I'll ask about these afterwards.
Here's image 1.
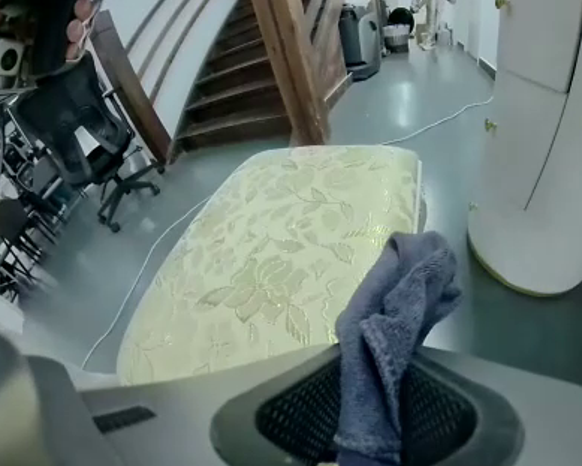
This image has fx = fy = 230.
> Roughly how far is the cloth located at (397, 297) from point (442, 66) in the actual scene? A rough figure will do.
281 centimetres
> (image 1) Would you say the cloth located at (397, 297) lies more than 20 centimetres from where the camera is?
no
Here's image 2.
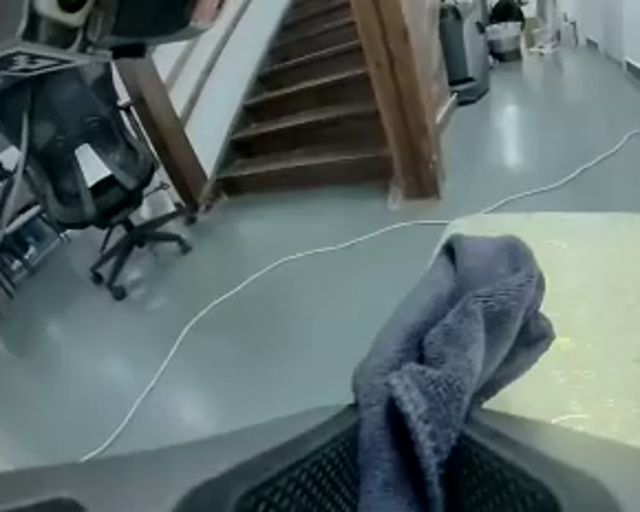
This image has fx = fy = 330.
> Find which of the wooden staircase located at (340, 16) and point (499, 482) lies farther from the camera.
the wooden staircase located at (340, 16)
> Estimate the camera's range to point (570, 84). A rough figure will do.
174 centimetres
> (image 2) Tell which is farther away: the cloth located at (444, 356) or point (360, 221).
point (360, 221)
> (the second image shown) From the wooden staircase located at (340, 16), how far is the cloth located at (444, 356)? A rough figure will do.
246 centimetres
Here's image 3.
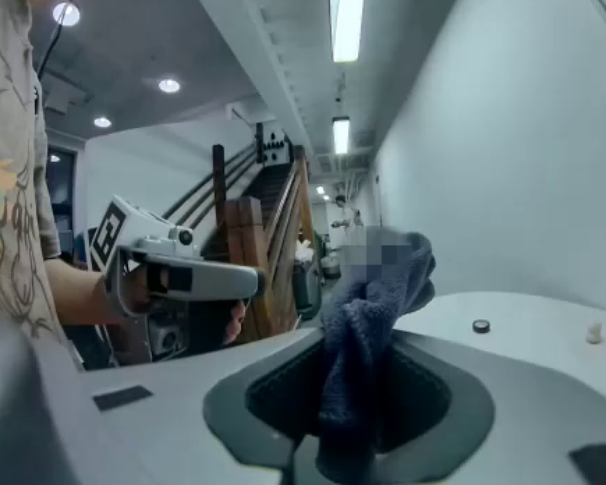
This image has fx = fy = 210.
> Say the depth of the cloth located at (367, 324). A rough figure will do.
9 centimetres
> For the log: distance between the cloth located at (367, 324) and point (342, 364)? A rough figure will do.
2 centimetres
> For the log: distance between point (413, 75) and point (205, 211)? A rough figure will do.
289 centimetres
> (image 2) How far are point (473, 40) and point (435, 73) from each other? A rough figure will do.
66 centimetres
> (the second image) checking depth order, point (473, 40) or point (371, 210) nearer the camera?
point (371, 210)
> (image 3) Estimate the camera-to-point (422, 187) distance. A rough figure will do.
149 centimetres
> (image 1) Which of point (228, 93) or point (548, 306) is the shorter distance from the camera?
point (548, 306)
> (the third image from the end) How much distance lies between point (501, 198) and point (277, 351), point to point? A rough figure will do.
48 centimetres
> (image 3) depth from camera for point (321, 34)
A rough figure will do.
121 centimetres
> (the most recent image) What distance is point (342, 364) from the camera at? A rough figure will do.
9 centimetres
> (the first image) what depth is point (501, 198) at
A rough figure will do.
31 centimetres
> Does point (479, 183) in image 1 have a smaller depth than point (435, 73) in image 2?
yes
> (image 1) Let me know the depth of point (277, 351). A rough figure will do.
14 centimetres
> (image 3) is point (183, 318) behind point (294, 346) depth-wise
yes
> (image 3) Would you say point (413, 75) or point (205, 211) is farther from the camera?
point (205, 211)
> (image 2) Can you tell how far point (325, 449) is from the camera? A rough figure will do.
8 centimetres
